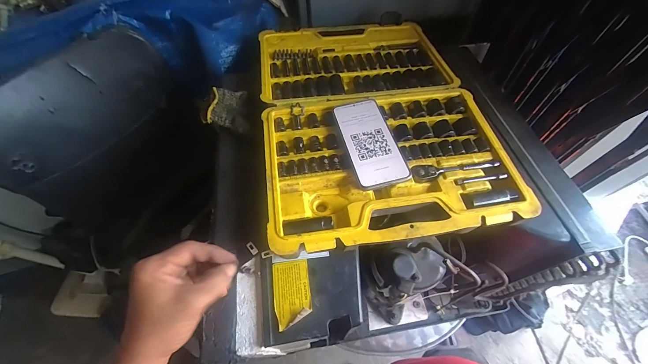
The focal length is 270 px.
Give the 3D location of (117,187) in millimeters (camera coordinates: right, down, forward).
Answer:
(-612, 18, 814)

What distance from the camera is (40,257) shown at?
1.103 m

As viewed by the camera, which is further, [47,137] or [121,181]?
[121,181]

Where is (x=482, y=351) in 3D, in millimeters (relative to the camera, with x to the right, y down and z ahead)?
(690, 735, 1189)

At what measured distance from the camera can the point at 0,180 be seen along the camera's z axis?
573 millimetres

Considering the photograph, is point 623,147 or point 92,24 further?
point 92,24

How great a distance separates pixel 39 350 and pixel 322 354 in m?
1.321

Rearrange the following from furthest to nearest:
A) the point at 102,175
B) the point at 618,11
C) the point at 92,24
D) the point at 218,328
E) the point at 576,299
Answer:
the point at 576,299 → the point at 102,175 → the point at 92,24 → the point at 618,11 → the point at 218,328

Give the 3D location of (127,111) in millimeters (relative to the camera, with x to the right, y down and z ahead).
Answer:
(-515, -184, 716)

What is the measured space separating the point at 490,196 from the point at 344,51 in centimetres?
40.3

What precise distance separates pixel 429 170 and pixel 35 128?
0.806 m

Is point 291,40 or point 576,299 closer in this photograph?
point 291,40

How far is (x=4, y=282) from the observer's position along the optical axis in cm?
129.3

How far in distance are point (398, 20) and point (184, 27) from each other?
50.1cm

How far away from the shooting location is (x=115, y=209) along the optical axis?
0.821 m

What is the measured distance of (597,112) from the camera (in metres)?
0.480

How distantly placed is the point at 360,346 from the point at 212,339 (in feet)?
1.385

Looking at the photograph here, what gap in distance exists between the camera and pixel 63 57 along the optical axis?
0.587 metres

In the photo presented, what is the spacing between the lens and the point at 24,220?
3.332 feet

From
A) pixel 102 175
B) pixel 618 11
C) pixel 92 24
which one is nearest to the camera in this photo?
pixel 618 11

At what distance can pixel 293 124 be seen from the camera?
456mm

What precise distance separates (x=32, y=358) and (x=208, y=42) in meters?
1.681

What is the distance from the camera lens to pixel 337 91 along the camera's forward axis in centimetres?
50.1
